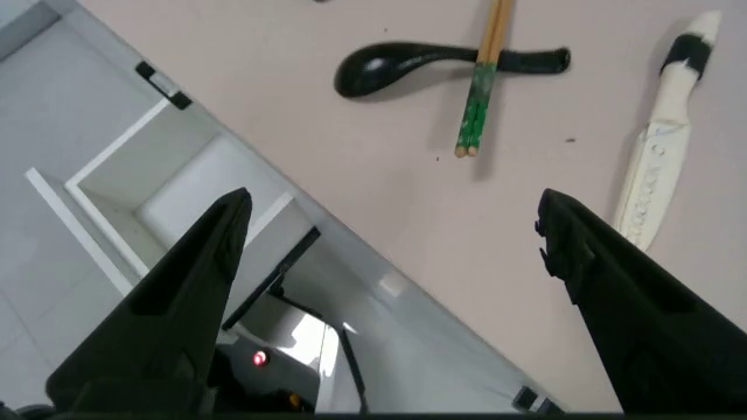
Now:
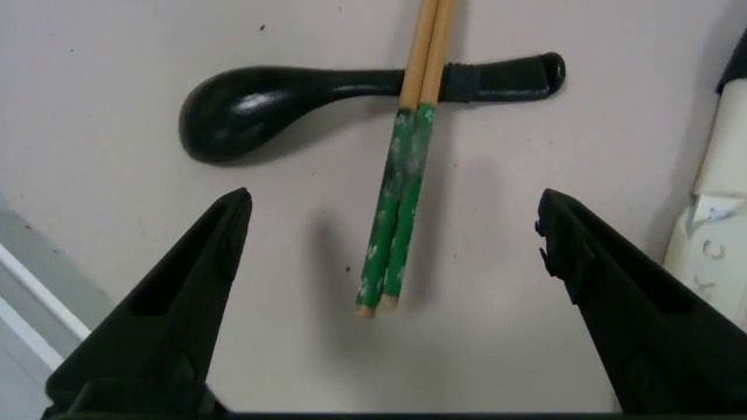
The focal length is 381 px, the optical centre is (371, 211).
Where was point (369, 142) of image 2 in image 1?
[450, 92]
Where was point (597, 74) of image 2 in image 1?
[589, 61]
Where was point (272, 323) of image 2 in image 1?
[385, 191]
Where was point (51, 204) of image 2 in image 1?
[243, 121]
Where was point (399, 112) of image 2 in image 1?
[476, 64]
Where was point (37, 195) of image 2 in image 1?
[234, 115]
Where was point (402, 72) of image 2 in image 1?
[475, 49]
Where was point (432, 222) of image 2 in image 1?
[489, 137]
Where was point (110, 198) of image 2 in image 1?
[282, 118]
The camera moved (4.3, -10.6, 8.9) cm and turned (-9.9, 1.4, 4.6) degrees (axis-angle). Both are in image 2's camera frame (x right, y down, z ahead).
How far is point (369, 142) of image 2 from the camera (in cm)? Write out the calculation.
Same point in image 1: (450, 92)
Lens distortion: small
Without the rotation = (450, 92) rotated by (9.9, -1.4, -4.6) degrees = (433, 9)
Disparity in y = 9 - 142 = -133 px
Pixels from centre = 9 - 211 = -202 px
Depth = (focal length · move down - pixels from centre · move ahead) / disparity = (381 · (-10.6) - (-202) · 8.9) / (-133) = (-4038.6 - (-1797.8)) / (-133) = -2240.8 / (-133) = 16.8 cm
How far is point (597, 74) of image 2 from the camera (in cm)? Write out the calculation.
Same point in image 1: (589, 61)
Lens distortion: small
Without the rotation = (589, 61) rotated by (9.9, -1.4, -4.6) degrees = (580, -37)
Disparity in y = -37 - 74 = -111 px
Pixels from centre = -37 - 211 = -248 px
Depth = (focal length · move down - pixels from centre · move ahead) / disparity = (381 · (-10.6) - (-248) · 8.9) / (-111) = (-4038.6 - (-2207.2)) / (-111) = -1831.4 / (-111) = 16.5 cm
